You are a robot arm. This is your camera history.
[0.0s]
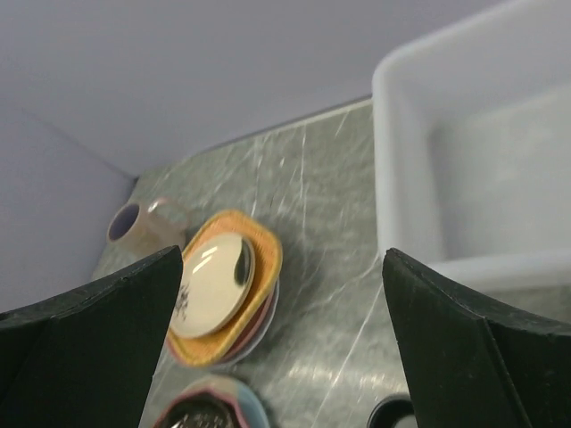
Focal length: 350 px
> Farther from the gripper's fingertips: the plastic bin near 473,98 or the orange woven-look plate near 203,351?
the plastic bin
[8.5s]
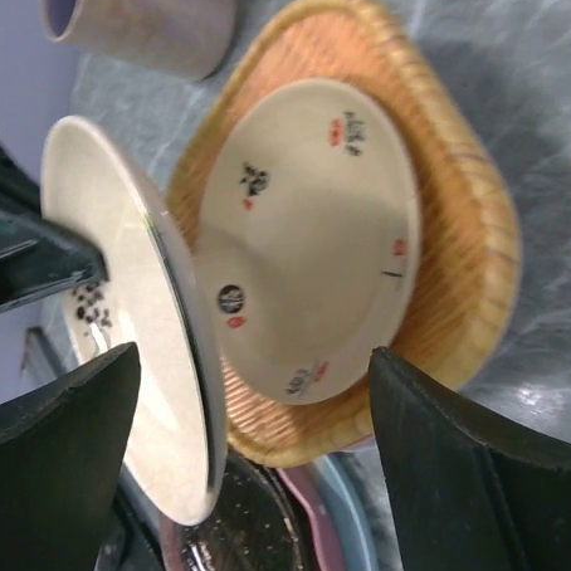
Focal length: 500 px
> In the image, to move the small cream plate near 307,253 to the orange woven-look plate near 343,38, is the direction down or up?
up
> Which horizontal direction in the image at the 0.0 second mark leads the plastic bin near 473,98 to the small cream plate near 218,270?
left
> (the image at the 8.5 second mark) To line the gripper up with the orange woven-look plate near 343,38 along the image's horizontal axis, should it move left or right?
right
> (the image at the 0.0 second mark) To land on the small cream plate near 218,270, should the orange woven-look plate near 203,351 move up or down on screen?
up
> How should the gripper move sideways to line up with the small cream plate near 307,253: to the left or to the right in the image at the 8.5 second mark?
right
